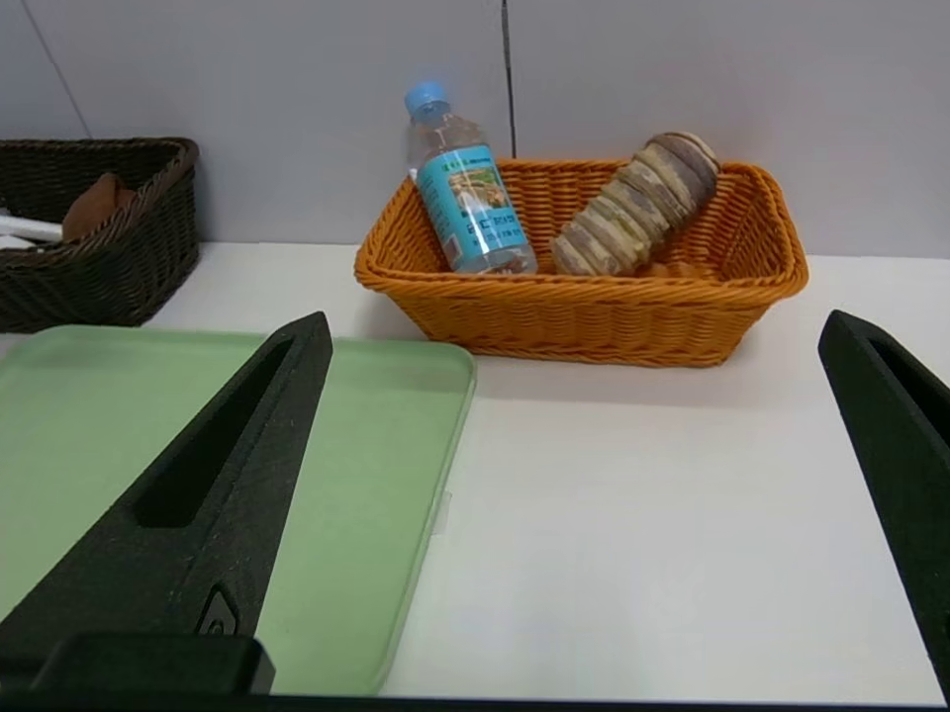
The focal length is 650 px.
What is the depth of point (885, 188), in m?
0.523
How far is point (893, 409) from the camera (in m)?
0.101
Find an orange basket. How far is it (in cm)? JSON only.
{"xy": [598, 319], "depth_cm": 42.2}
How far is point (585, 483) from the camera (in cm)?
38.9
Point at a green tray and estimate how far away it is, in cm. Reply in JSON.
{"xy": [4, 476], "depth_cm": 41.3}
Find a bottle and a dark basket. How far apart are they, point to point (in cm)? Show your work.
Bottle: pixel (453, 171), depth ≈ 47.6 cm
Dark basket: pixel (101, 280), depth ≈ 48.6 cm
Difference across the image ≈ 28.1 cm
Depth difference = 48.6 - 47.6 = 1.0 cm
Straight-line distance = sqrt(difference across the image^2 + depth difference^2) = sqrt(28.1^2 + 1.0^2) = 28.1 cm
